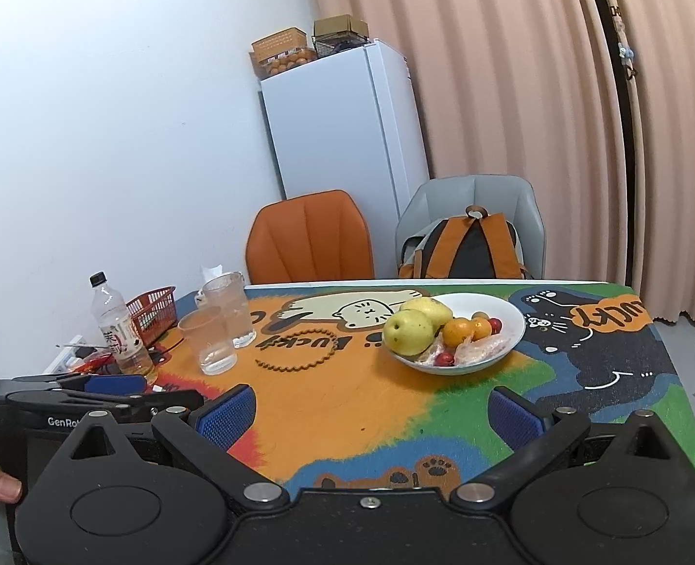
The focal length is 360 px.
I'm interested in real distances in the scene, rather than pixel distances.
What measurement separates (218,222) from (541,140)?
4.656 feet

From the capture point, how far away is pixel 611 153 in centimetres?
125.3

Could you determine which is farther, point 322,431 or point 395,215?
point 395,215

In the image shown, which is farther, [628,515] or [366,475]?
[366,475]

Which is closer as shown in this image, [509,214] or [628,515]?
[628,515]

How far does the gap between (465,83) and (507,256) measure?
1048 millimetres

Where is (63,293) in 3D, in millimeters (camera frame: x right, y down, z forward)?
(-741, 17, 729)

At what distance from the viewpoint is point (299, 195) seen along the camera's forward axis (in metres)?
1.502

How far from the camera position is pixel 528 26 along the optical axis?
1195 millimetres

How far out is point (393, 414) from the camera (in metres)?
0.418

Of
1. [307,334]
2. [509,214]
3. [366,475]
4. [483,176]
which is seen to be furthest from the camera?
[483,176]

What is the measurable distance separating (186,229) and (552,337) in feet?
3.579

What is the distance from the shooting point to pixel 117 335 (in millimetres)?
548

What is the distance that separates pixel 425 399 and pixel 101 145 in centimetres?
104.6

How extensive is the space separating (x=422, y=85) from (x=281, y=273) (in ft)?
3.615

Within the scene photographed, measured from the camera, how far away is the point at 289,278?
1421 mm

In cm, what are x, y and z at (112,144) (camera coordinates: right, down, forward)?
(-69.3, -41.0, 84.7)

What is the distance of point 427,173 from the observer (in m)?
1.650

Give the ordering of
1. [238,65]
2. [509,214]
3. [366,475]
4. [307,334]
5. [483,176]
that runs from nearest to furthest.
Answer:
[366,475]
[307,334]
[509,214]
[483,176]
[238,65]

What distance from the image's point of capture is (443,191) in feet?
3.674

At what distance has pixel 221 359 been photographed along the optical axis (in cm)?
59.0

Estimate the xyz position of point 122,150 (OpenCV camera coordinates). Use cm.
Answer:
(-67.4, -39.6, 87.7)

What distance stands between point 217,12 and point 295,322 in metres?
1.326
